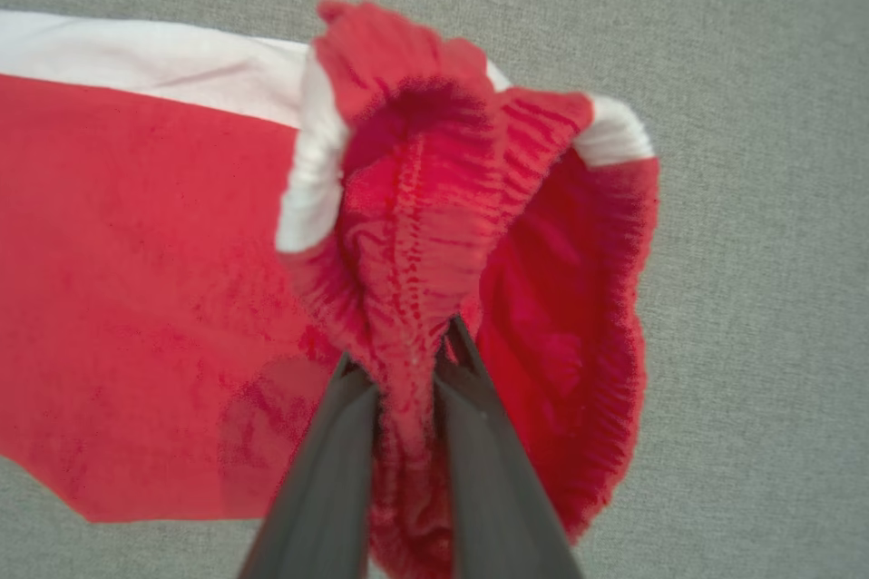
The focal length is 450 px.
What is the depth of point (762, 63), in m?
0.198
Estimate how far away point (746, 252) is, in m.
0.194
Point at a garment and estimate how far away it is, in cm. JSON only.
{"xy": [103, 328], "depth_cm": 16.8}
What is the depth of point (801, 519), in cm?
20.0
